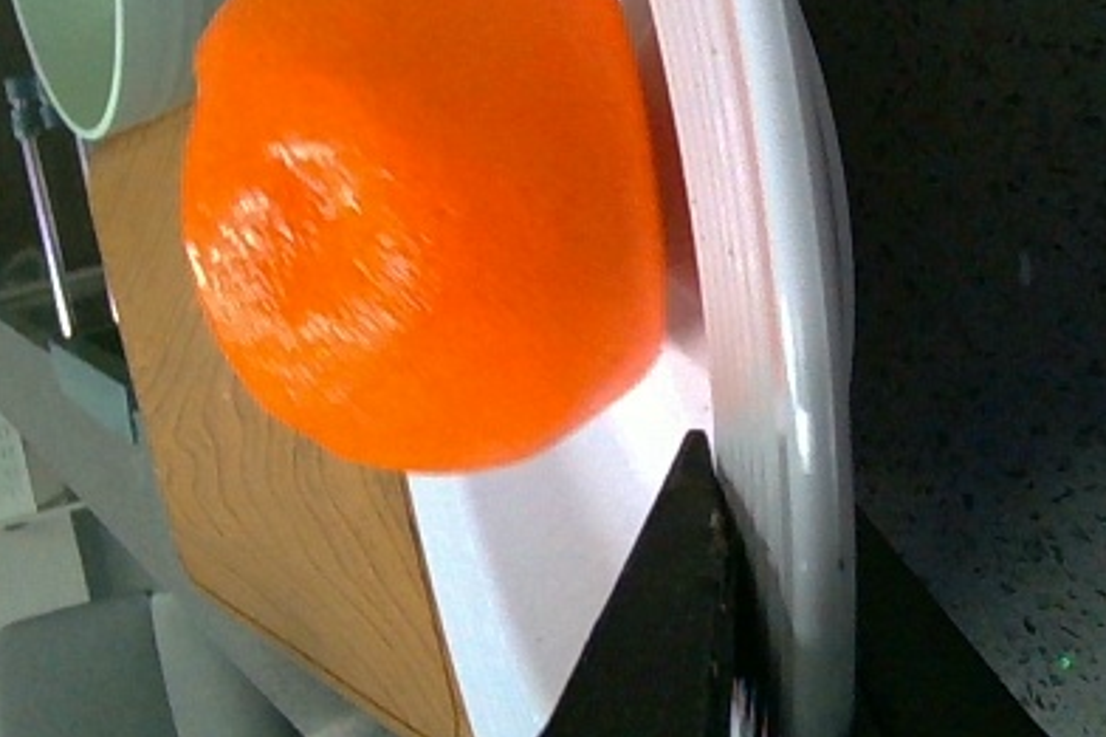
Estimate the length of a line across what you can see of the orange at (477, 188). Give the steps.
Physical span ≈ 5.5 cm
Endpoints: (184, 230), (653, 163)
Span in pixels = √((653 − 184)² + (230 − 163)²) = 474 px
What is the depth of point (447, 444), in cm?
12.9
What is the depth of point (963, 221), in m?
0.15
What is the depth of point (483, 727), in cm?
20.4
